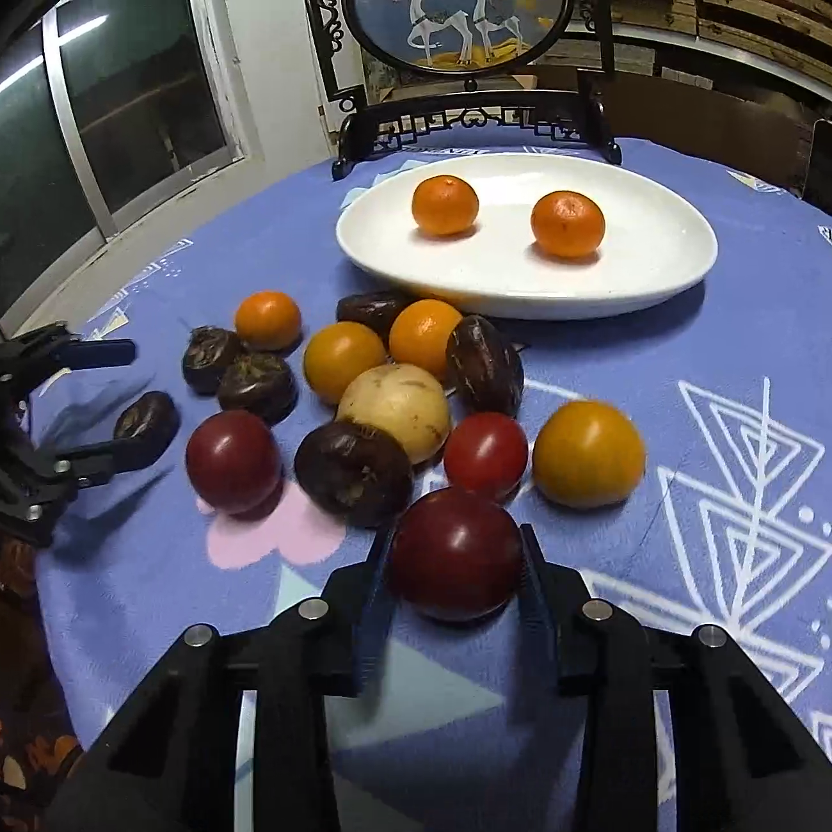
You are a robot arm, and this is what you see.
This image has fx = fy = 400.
From the image, the width of the dark red fruit is estimated at 3.6 cm.
The dark red fruit appears at a camera distance of 9.5 cm.
